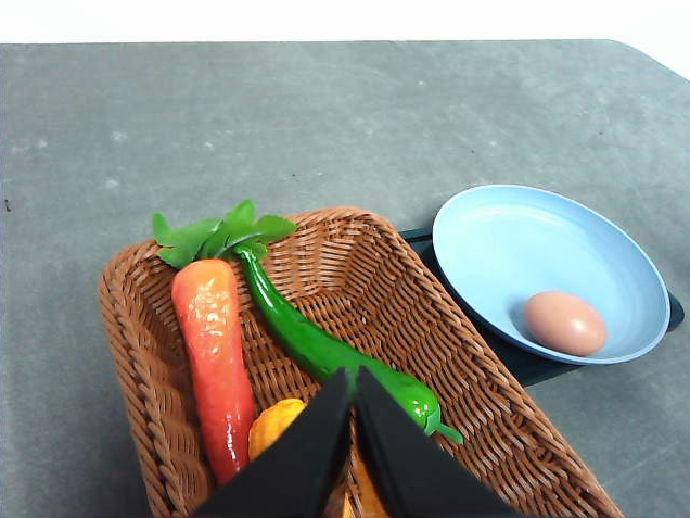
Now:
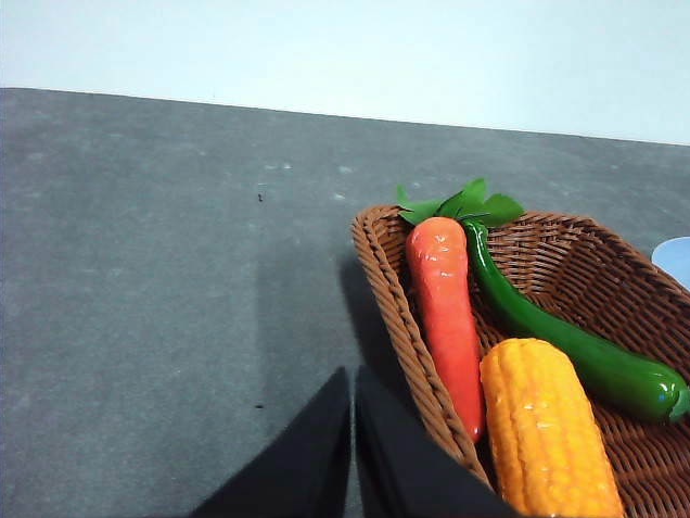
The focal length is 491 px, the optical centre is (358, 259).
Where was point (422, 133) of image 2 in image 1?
[217, 58]
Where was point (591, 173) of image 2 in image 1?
[398, 95]
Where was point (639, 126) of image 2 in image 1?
[448, 25]
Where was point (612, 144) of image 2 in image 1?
[422, 49]
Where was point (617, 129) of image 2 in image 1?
[427, 30]
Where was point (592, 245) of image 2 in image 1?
[372, 240]
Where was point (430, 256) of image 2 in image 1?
[193, 314]
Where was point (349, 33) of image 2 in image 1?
out of view
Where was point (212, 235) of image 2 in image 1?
out of view
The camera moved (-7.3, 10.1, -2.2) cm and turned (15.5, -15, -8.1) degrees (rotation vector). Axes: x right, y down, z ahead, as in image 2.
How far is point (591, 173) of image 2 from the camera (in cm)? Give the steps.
In image 1: (398, 95)
Lens distortion: small
Corrected for the turn = (398, 95) rotated by (-15.5, 15, 8.1) degrees = (542, 245)
Shift in y = 245 - 173 = 72 px
Pixels from centre = 245 - 259 = -14 px
Depth = (focal length · move down - pixels from centre · move ahead) / shift = (491 · 10.1 - (-14) · (-2.2)) / 72 = (4959.1 - 30.8) / 72 = 4928.3 / 72 = 68.4 cm
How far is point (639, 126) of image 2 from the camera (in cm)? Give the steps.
In image 1: (448, 25)
Lens distortion: small
Corrected for the turn = (448, 25) rotated by (-15.5, 15, 8.1) degrees = (601, 183)
Shift in y = 183 - 126 = 57 px
Pixels from centre = 183 - 259 = -76 px
Depth = (focal length · move down - pixels from centre · move ahead) / shift = (491 · 10.1 - (-76) · (-2.2)) / 57 = (4959.1 - 167.2) / 57 = 4791.9 / 57 = 84.1 cm
